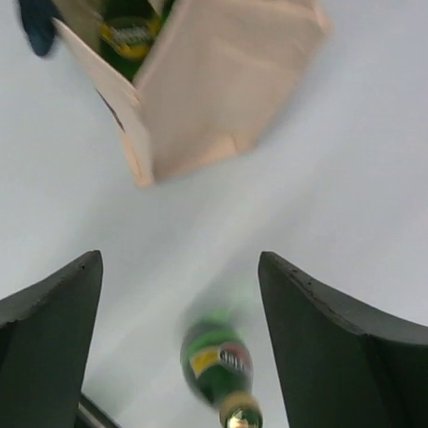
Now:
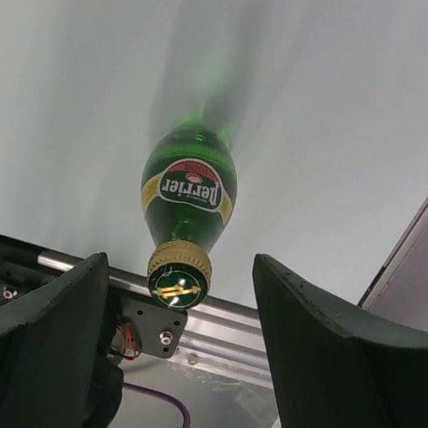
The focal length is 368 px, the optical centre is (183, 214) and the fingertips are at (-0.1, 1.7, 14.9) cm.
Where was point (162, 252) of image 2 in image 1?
[229, 400]
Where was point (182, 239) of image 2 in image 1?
[238, 390]
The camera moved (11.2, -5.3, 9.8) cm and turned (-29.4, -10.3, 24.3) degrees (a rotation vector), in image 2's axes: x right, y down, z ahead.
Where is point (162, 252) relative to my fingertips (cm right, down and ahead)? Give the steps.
In image 1: (229, 400)
Lens distortion: small
Without the rotation = (229, 400) rotated by (29.4, 10.3, -24.3) degrees = (322, 159)
Disparity in x = 322 - 162 = 160 px
Pixels from centre = 322 - 183 = 139 px
Depth = (focal length * move right - pixels from centre * move ahead) / disparity = (368 * 11.2 - 139 * 9.8) / 160 = (4121.6 - 1362.2) / 160 = 2759.4 / 160 = 17.2 cm
Right of the camera = (x - centre x) * depth / focal length = (162 - 183) * 17.2 / 368 = -1.0 cm
Down from the camera = (y - centre y) * depth / focal length = (252 - 214) * 17.2 / 368 = 1.8 cm
From the fingertips = (right, down, depth) - fingertips = (-1.0, 1.8, 17.2) - (-0.1, 1.7, 14.9) = (-0.9, 0.1, 2.3) cm
Is that point where the fingertips would close? maybe
